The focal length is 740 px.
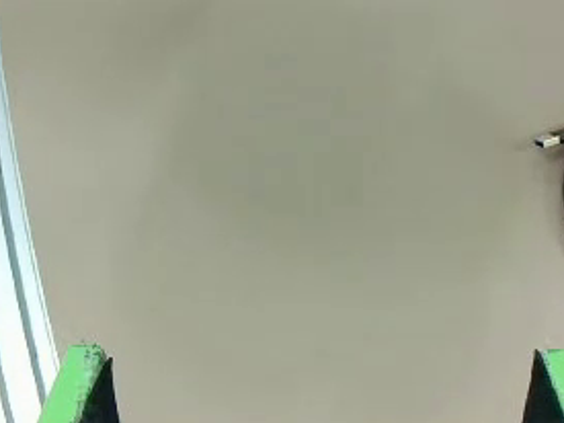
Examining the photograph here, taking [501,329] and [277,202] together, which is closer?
[501,329]

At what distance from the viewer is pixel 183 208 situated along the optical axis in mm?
434

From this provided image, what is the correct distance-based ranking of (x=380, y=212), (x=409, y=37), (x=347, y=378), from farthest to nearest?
(x=409, y=37) → (x=380, y=212) → (x=347, y=378)

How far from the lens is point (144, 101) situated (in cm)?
46.3

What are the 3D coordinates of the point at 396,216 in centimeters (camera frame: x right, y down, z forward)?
(6.8, 0.3, 43.5)

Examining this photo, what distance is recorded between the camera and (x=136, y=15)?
49.1 centimetres

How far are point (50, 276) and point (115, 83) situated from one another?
0.134 metres

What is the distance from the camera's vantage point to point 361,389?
0.394 meters

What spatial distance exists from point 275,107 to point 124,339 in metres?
0.171

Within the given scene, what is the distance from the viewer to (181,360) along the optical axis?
1.306ft

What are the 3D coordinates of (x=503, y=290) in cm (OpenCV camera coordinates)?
(12.8, 4.7, 41.7)

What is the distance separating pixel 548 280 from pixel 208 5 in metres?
0.288

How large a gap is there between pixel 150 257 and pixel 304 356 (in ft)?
0.340

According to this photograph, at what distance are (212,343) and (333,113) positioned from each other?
162 millimetres

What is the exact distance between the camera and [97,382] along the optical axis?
0.136m

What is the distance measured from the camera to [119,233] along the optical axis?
42.7 cm

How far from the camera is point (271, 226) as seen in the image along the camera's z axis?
43.1 centimetres

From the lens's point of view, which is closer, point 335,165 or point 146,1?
point 335,165

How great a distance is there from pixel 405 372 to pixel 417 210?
3.86 inches

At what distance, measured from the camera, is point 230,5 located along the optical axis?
49.6 cm

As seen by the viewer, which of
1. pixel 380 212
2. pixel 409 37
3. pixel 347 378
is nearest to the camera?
pixel 347 378

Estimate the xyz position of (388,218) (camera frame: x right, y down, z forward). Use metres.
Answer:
(0.063, 0.004, 0.434)

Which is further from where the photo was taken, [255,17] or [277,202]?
[255,17]
